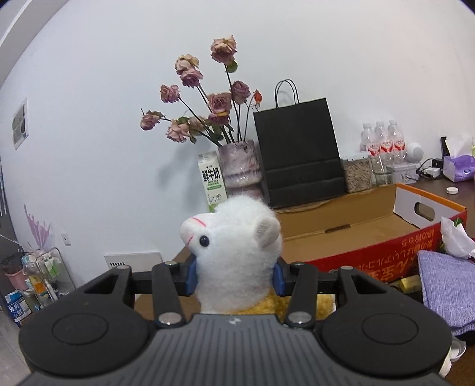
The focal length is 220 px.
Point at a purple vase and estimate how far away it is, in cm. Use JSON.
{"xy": [238, 157], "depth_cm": 71.6}
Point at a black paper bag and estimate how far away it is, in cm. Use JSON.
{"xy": [297, 142], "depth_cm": 67.9}
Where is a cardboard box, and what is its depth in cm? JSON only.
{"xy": [375, 231], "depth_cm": 37.6}
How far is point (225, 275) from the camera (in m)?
0.12
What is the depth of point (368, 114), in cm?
69.2
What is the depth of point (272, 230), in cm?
11.5
